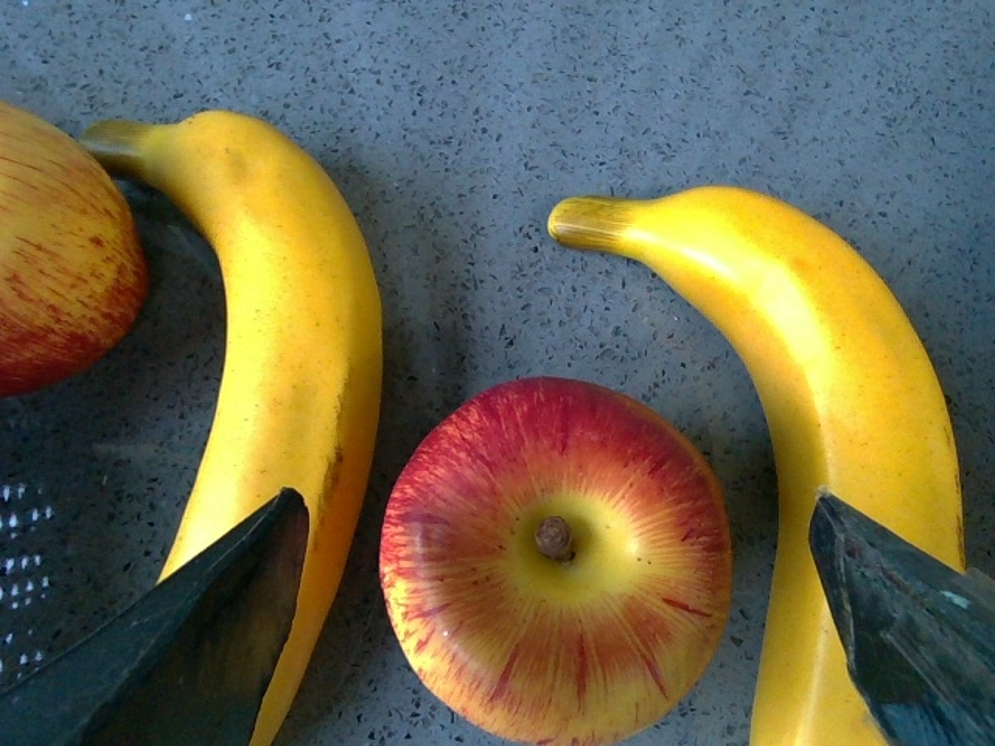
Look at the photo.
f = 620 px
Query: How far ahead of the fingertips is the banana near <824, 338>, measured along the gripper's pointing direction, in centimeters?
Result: 5.8 centimeters
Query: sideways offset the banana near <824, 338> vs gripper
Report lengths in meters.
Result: 0.071 meters to the right
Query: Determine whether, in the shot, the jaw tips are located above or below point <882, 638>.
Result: above
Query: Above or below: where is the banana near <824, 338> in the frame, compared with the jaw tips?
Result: above
